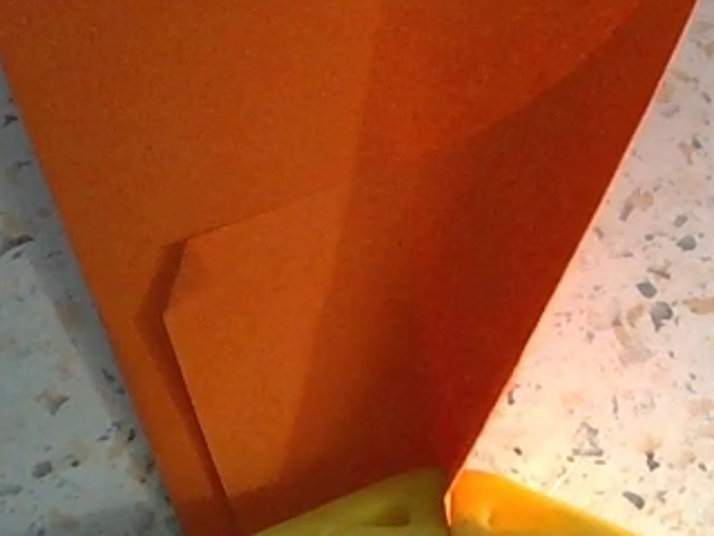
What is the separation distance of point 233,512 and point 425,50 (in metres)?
0.059

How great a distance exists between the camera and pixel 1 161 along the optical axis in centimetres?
10.6

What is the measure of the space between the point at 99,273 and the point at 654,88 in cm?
7.5

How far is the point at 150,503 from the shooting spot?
0.098 metres

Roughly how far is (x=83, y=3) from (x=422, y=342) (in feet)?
0.189

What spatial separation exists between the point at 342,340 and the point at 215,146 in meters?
0.027

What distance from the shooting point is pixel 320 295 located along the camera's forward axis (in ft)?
0.329

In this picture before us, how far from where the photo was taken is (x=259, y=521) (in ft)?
0.313

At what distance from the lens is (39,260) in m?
0.104

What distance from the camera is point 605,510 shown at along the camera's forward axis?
0.101m

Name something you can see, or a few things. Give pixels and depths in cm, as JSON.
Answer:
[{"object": "orange paper", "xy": [349, 5], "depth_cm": 10.8}]

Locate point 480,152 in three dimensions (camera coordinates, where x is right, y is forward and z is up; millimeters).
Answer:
(16, 108, 14)

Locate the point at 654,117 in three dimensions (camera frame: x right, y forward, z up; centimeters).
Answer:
(4.0, 11.3, 2.0)

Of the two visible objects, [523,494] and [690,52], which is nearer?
[523,494]

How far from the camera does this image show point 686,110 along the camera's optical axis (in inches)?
4.49

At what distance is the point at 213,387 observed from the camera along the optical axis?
0.097 meters

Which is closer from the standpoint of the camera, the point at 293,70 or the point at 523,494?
the point at 523,494
